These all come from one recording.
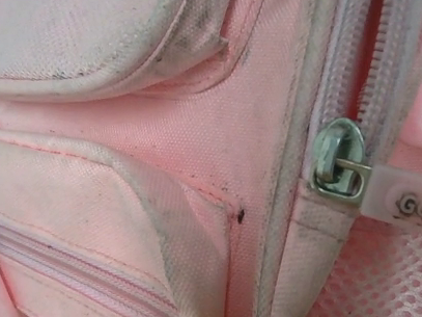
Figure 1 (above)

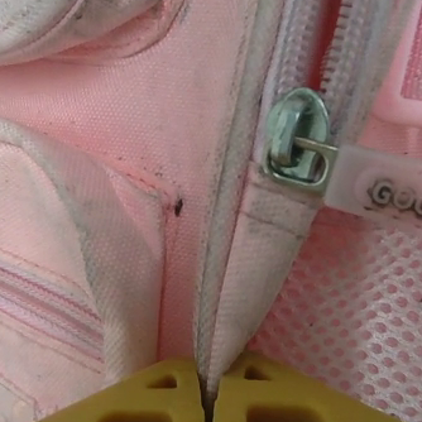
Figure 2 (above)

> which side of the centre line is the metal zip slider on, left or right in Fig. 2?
right
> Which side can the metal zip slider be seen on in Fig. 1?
right
